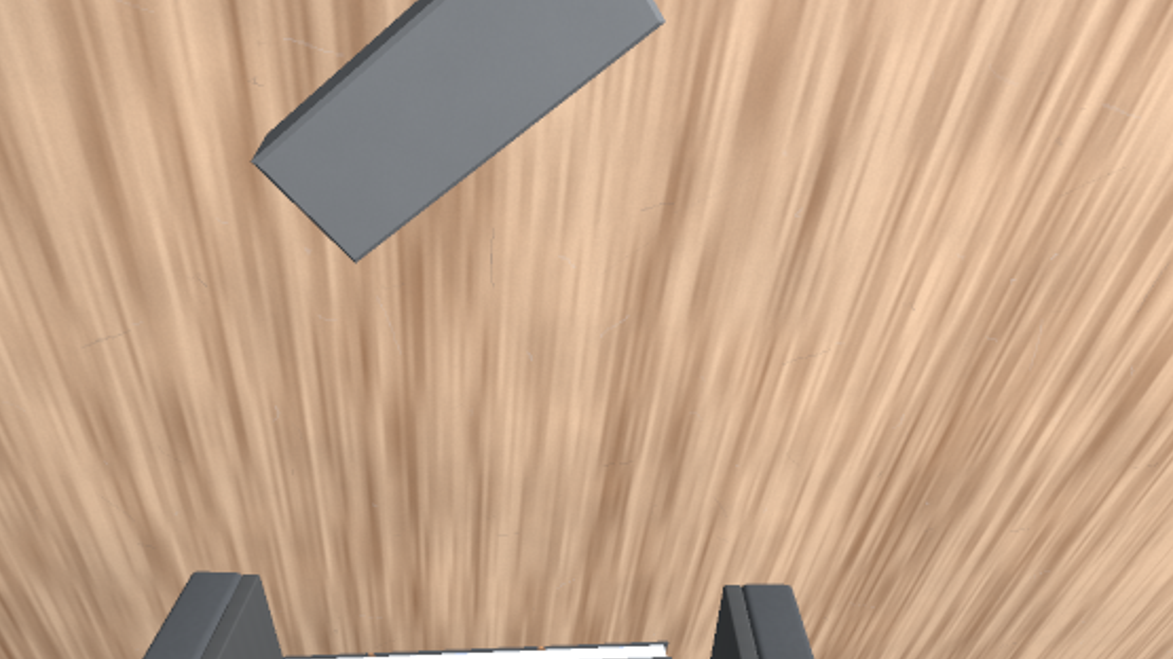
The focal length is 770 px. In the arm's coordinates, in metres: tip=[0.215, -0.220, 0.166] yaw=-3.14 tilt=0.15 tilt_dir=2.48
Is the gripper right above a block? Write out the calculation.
Block: pixel (459, 79)
Spot straight below the gripper: (480, 238)
Gap right in the image ≈ -0.003 m
Gap up in the image ≈ 0.047 m
Image right, in the arm's axes = (cos(yaw), sin(yaw)) = (cos(-3.14), sin(-3.14)) = (-1.000, -0.002)
Image up, in the arm's axes = (-sin(yaw), cos(yaw)) = (0.002, -1.000)
Move = gap right · image right + gap up · image up = -0.003 · (-1.000, -0.002) + 0.047 · (0.002, -1.000) = (0.003, -0.047) m
Target = tip + move = (0.215, -0.220) + (0.003, -0.047) = (0.218, -0.267) m
Distance to move = √(0.003² + (-0.047)²) = 0.047 m
Lined up (within 0.02 m)? 0.047 ≥ 0.02, so no
